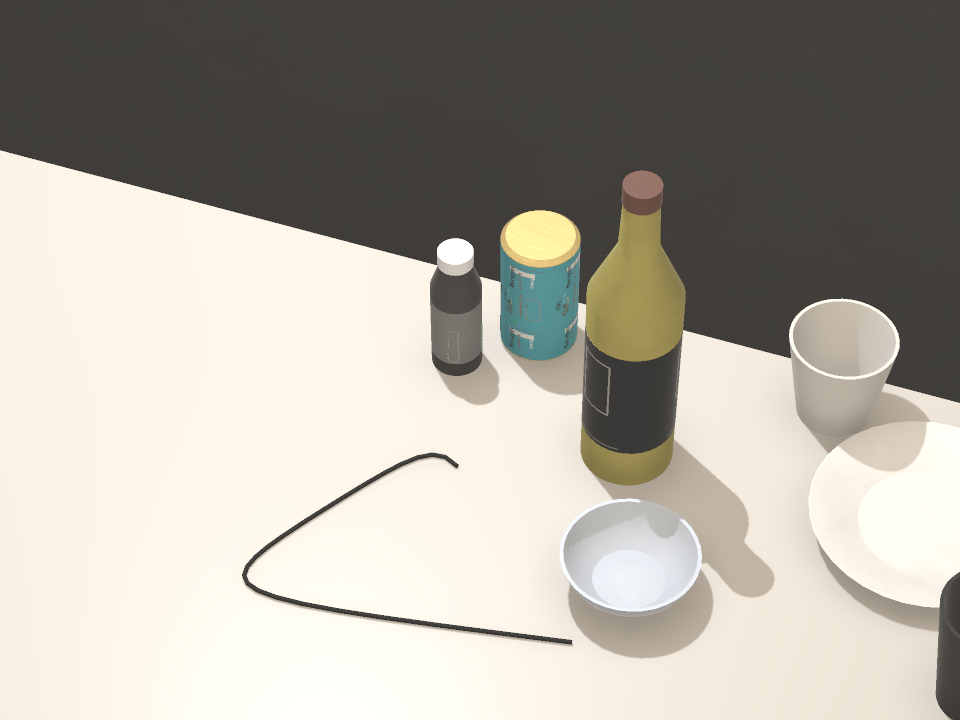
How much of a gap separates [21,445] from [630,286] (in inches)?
21.25

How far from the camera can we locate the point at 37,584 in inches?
75.85

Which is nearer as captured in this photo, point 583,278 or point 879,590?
point 879,590

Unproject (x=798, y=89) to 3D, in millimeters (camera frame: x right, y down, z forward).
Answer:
(305, -259, 2345)

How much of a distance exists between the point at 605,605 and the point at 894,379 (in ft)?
2.658

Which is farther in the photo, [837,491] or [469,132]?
[469,132]

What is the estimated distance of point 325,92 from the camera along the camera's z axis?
2.579m

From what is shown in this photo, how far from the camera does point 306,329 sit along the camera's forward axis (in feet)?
6.921

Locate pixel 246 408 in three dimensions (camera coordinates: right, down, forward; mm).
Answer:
(-195, 41, 2049)

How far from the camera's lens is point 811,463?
6.582 ft

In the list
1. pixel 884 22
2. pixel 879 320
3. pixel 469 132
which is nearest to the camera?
pixel 879 320

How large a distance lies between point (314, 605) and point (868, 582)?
431mm

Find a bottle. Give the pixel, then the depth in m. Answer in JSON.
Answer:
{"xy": [633, 346], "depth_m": 1.868}

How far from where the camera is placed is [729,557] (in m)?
1.941

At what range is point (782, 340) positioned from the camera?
8.530ft

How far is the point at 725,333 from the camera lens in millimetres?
2624

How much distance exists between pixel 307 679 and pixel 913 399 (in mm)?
569

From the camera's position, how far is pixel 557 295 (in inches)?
79.64
